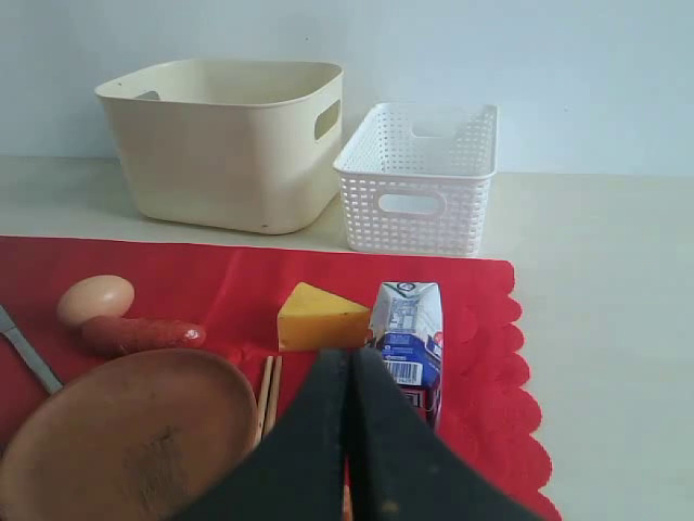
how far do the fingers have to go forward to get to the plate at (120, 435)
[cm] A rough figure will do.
17
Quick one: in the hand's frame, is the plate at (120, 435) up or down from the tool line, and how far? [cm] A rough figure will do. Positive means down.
16
